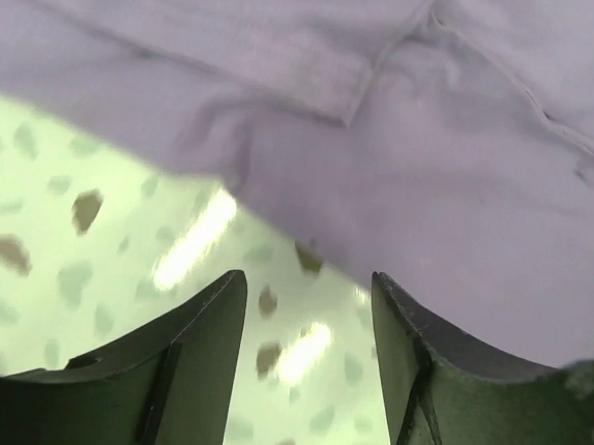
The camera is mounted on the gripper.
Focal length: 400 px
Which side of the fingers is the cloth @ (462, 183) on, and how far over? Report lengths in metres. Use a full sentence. The left-right offset of the cloth @ (462, 183) with respect to the end effector is 0.069 metres right.
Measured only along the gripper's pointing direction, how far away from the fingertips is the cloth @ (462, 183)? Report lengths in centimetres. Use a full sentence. The fingertips would draw level with the cloth @ (462, 183) after a forward move of 5.0 centimetres.
